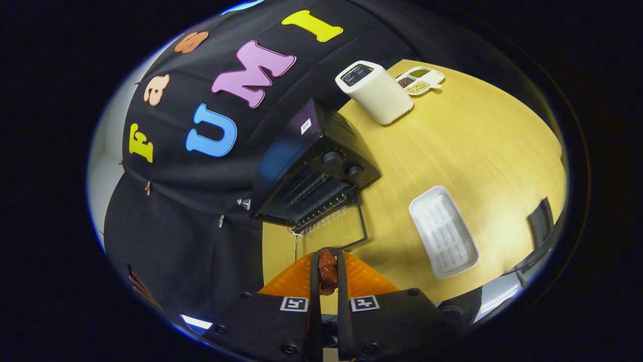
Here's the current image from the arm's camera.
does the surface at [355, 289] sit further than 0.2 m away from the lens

no

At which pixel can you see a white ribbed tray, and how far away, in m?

[442, 232], 0.217 m

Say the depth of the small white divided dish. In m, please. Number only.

0.332

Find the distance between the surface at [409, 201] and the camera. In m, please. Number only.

0.299

